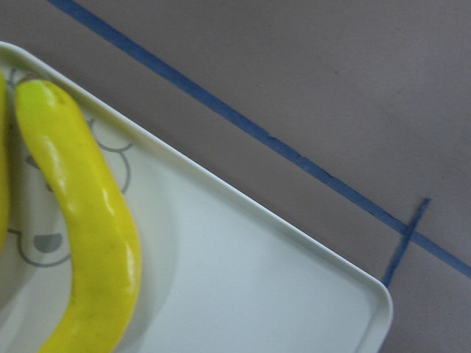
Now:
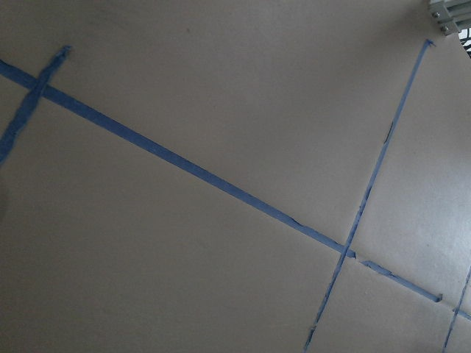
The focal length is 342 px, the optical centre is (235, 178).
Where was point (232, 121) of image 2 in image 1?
out of view
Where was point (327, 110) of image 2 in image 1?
out of view
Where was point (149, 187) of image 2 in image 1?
out of view
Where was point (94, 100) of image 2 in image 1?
[446, 242]
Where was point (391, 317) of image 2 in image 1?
out of view
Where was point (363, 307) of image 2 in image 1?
out of view
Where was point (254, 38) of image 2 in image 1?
out of view
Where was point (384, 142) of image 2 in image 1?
out of view
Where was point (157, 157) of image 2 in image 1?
out of view
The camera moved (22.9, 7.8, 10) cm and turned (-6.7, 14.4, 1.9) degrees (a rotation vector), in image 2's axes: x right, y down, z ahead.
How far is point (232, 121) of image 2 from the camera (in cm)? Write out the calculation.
Match in image 1: out of view, so can't triangulate
Depth by eye ~ 34.7 cm
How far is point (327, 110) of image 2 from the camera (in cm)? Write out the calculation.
Match in image 1: out of view, so can't triangulate
Depth by eye ~ 41.7 cm
